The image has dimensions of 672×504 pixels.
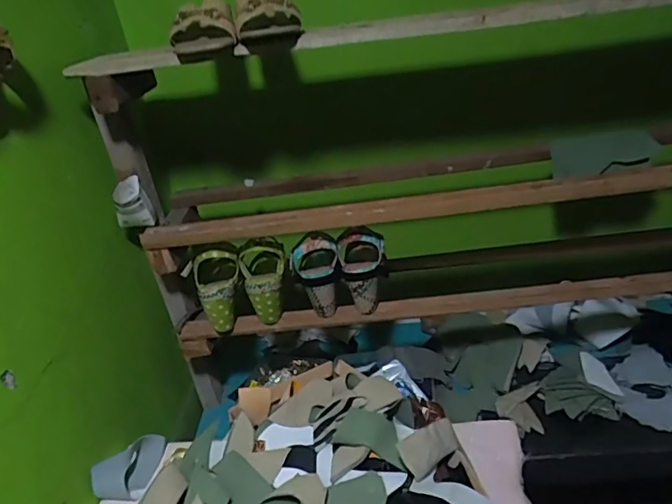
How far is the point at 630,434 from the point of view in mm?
906

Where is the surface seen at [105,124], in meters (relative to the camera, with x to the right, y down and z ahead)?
(-0.368, -0.203, 0.822)

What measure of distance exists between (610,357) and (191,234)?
881 mm

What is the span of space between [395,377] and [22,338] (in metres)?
0.623

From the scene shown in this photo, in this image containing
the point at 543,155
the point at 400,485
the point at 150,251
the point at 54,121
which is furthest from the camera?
the point at 543,155

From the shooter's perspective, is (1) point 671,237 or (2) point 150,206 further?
(1) point 671,237

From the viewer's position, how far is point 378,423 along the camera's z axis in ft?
2.168

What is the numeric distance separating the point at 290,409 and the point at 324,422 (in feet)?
0.182

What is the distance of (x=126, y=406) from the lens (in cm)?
89.0

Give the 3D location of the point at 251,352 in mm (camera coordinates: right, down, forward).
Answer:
(-204, 242, 1245)

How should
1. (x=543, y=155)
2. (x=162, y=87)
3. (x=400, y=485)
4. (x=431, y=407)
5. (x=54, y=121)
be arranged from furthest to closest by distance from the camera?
(x=162, y=87) > (x=543, y=155) > (x=54, y=121) > (x=431, y=407) > (x=400, y=485)

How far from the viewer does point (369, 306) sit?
2.939 ft

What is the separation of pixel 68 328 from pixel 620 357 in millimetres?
1043

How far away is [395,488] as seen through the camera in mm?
614

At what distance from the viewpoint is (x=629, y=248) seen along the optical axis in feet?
3.450

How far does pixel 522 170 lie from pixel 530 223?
0.402ft

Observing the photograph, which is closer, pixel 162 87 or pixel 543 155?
pixel 543 155

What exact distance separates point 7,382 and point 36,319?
0.367 feet

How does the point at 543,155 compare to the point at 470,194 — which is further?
the point at 543,155

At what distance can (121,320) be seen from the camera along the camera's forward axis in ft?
3.076

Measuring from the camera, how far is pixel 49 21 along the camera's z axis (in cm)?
78.3

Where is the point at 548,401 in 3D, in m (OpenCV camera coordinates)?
(0.399, 0.281, 0.968)

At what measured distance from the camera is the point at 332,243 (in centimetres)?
88.7
